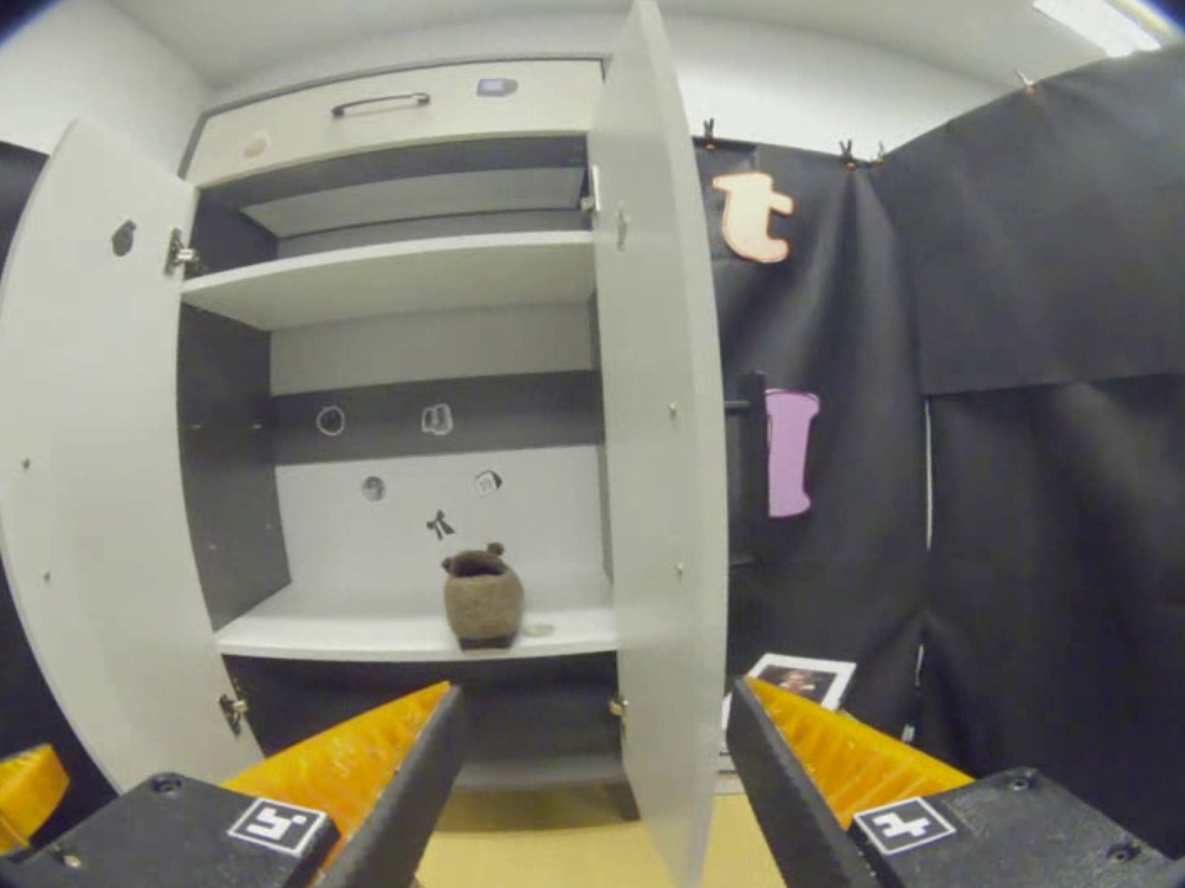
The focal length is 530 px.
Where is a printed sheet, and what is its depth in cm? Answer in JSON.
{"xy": [803, 680], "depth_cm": 76.6}
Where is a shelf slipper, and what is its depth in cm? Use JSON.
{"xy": [484, 598], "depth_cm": 50.6}
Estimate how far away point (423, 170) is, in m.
0.534
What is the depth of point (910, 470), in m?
1.118
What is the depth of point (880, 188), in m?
1.070
